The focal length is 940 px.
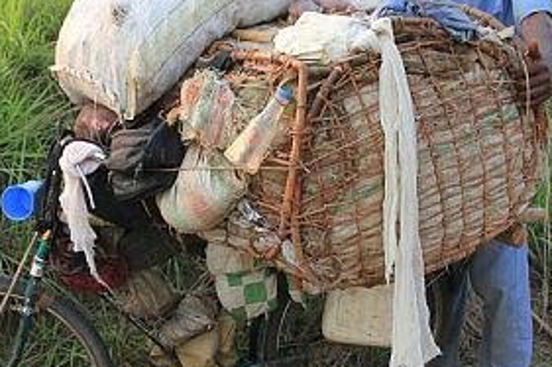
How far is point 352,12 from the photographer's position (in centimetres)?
248

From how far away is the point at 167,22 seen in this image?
240 centimetres

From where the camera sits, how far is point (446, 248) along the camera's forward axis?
2572 mm

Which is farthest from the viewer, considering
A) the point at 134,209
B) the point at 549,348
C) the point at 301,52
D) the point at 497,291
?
the point at 549,348

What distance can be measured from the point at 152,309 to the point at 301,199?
82 cm

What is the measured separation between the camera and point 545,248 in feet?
13.3

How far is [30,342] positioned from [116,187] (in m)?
0.90

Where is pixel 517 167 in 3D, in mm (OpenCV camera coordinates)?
(688, -45, 2673)

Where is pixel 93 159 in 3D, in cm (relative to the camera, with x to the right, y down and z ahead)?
(-49, -6, 256)

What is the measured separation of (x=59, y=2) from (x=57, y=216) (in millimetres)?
1609

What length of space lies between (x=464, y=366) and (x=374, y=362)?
1.37 ft

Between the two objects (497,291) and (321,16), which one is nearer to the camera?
(321,16)

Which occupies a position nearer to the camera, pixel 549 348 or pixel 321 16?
pixel 321 16

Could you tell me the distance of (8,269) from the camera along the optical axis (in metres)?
3.26

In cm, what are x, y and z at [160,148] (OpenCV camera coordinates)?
(-30, -9, 242)

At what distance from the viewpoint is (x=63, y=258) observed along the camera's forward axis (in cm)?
283

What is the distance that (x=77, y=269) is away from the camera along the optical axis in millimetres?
2835

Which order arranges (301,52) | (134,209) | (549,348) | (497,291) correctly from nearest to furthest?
(301,52) < (134,209) < (497,291) < (549,348)

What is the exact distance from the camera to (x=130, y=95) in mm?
2447

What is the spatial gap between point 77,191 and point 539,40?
142 cm

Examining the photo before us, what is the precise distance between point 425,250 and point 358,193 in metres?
0.29

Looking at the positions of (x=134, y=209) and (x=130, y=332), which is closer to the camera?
(x=134, y=209)

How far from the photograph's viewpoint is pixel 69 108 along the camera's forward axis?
144 inches
